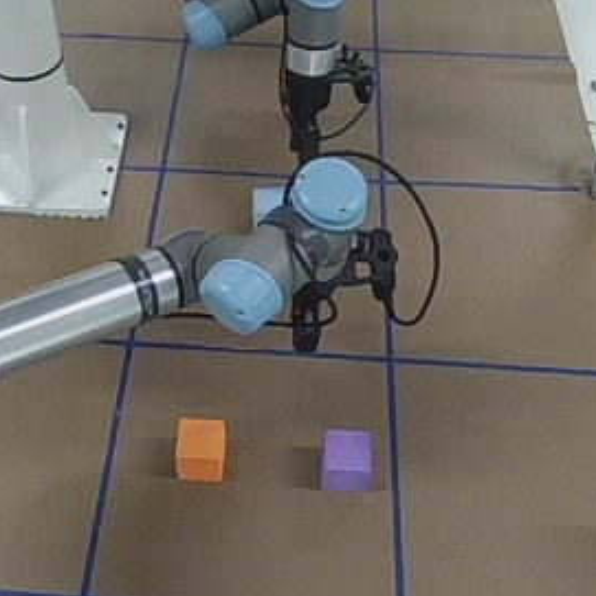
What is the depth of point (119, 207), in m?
1.417
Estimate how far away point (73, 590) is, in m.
1.028
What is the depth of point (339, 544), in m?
1.062
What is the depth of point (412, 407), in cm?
118.5
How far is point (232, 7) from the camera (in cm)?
121.4
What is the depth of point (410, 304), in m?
1.303
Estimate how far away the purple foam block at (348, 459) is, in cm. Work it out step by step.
Physical span ≈ 8.6 cm
Edge pixels: (348, 427), (348, 491)
Span in pixels = 491 - 427 = 64 px
Focal length ≈ 810 px
Distance = focal length · physical span / span in pixels = 810 · 8.6 / 64 = 108.8 cm
